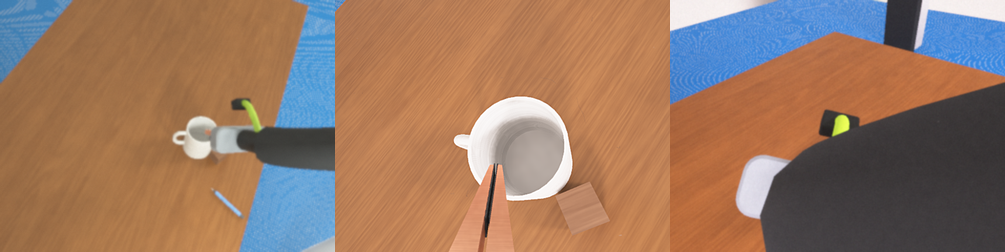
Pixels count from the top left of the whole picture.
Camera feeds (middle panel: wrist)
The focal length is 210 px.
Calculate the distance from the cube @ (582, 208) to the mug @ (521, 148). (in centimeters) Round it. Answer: My estimate is 10 cm.
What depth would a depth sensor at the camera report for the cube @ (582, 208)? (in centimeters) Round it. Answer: Looks like 19 cm.
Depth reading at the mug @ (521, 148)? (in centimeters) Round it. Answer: I'd estimate 26 cm.
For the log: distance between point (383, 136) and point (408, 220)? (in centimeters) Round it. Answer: Approximately 14 cm.
